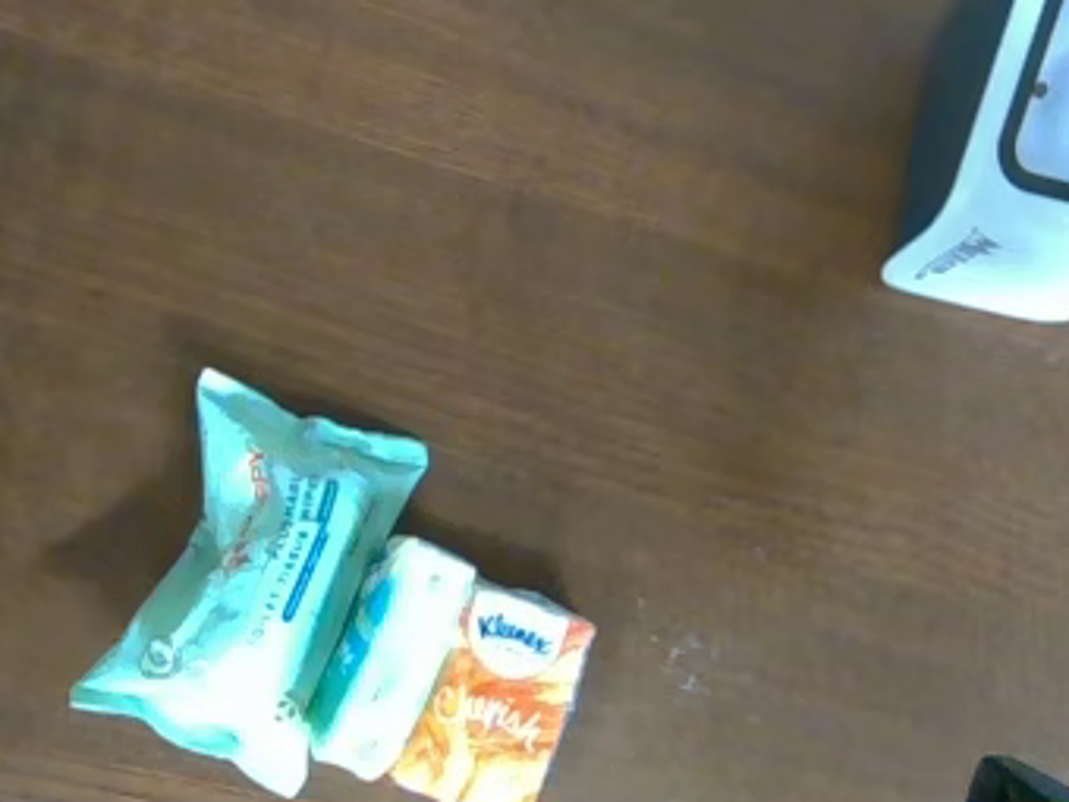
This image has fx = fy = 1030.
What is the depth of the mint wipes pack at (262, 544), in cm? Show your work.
Actual size ≈ 11.6 cm
Endpoints: (183, 746), (313, 418)
Size in the image = √((313 - 183)² + (746 - 418)²) = 353 px
Depth = focal length × actual size / size in the image = 1030 × 11.6 / 353 = 33.8 cm
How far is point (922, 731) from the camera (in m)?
0.399
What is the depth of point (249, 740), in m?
0.327
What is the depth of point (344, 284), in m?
0.379
